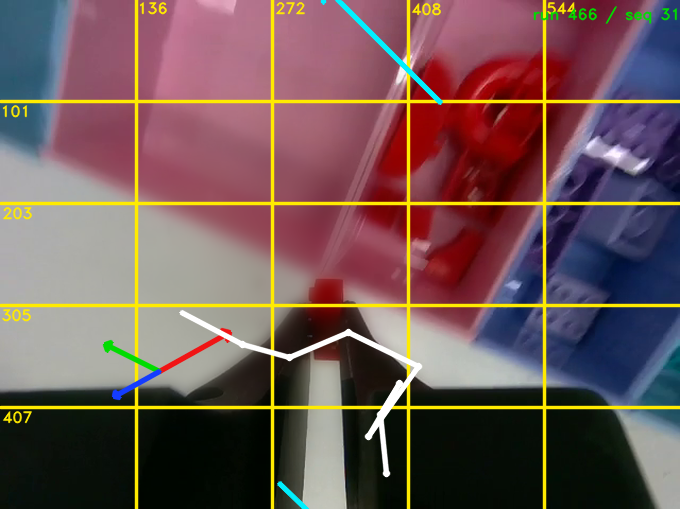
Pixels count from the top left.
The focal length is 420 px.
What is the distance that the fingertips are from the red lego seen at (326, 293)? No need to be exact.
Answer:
1 centimetre
